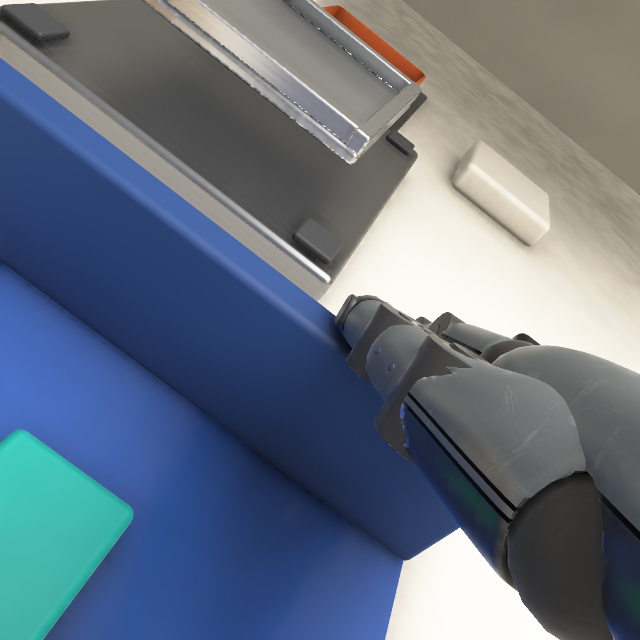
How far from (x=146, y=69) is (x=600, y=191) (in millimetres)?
843

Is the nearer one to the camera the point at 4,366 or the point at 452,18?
the point at 4,366

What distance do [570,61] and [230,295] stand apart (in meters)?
1.30

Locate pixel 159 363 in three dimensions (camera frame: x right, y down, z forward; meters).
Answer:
(-0.055, 0.015, 0.201)

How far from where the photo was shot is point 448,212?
0.51m

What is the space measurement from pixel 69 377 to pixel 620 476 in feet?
0.54

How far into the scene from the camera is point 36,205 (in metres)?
0.18

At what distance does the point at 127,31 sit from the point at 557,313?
0.39m

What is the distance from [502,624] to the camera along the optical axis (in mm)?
233

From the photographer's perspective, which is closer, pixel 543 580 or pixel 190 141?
pixel 543 580

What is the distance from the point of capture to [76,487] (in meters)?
0.15

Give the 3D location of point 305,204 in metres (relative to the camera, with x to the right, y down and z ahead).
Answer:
(-0.008, -0.065, 0.329)

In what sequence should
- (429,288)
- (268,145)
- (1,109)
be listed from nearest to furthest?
(1,109) → (268,145) → (429,288)

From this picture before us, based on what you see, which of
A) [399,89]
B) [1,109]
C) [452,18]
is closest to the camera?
[1,109]

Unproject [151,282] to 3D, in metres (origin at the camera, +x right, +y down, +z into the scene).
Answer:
(-0.053, -0.012, 0.184)

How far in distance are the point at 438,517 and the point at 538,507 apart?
0.12 meters

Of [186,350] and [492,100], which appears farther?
[492,100]

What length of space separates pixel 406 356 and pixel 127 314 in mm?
105

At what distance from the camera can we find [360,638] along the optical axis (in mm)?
184

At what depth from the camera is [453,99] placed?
805 millimetres

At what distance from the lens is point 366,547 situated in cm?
20.8

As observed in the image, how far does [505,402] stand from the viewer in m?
0.10

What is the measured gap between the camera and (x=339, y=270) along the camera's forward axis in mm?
306
